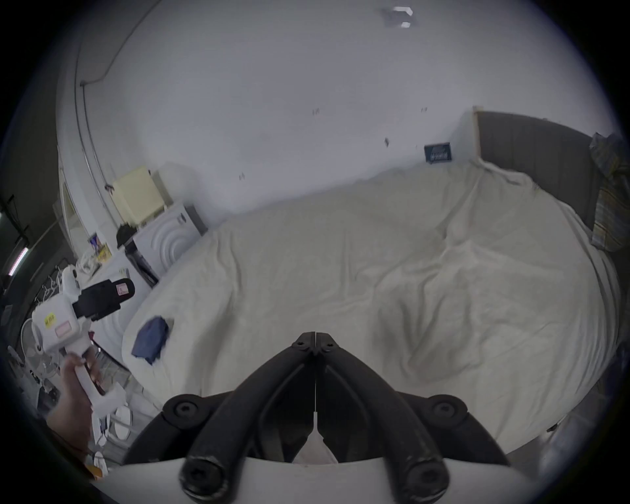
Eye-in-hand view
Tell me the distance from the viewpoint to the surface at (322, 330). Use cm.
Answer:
35.2
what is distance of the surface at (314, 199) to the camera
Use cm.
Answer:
94.7
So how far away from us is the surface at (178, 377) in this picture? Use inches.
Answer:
13.3
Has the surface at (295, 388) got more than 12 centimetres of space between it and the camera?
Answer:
no
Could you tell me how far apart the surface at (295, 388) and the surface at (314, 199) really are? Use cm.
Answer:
93.9
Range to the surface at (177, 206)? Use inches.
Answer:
48.4
